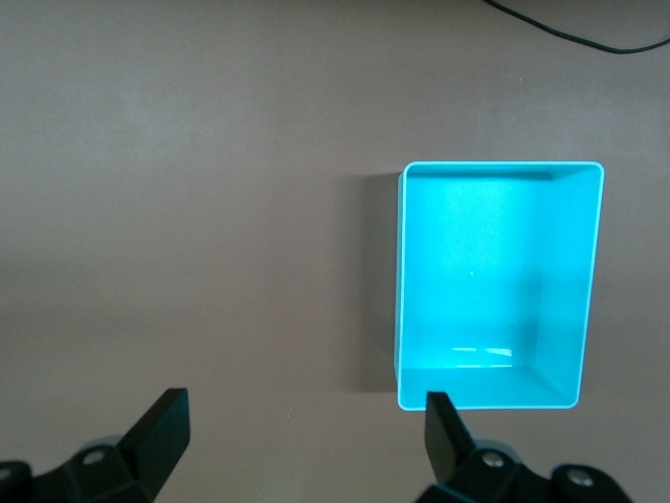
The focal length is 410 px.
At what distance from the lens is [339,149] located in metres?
0.573

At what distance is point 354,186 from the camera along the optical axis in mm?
582

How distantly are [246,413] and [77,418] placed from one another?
0.272 m

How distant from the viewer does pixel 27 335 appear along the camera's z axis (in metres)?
0.618

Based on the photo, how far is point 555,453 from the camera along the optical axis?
66.4 centimetres

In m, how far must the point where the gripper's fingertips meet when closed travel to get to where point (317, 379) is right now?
0.493

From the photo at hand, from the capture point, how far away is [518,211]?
59.3 cm

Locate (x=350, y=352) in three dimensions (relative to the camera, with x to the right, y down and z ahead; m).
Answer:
(0.020, 0.154, 0.628)

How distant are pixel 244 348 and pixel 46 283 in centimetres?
31.2

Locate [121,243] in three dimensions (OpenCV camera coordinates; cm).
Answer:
(-31.8, -1.4, 59.4)

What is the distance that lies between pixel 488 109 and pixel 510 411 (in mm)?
469

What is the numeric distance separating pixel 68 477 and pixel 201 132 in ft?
1.749

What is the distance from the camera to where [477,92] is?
1.840 feet

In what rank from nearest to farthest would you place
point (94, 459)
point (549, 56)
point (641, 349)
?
point (94, 459) → point (549, 56) → point (641, 349)

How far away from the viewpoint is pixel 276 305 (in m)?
0.613

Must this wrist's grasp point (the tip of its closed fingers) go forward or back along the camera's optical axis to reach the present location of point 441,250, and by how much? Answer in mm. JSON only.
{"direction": "forward", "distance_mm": 439}

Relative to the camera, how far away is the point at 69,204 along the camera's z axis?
0.583 metres

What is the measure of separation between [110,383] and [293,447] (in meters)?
0.309

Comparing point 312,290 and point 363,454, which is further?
point 363,454

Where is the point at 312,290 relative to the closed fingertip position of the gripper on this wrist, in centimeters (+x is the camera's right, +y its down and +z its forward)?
(-2.7, -0.3, 44.6)

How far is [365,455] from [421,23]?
0.656 meters

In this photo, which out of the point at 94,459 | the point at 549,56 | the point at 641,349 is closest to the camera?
the point at 94,459

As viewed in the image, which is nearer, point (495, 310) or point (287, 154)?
point (287, 154)

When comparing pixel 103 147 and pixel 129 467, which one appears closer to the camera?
pixel 129 467

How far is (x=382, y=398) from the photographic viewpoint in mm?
643

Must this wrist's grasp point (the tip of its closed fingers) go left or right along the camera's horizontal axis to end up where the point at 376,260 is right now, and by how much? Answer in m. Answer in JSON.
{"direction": "right", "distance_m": 0.068}

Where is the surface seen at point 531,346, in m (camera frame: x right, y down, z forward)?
(0.304, 0.146, 0.632)
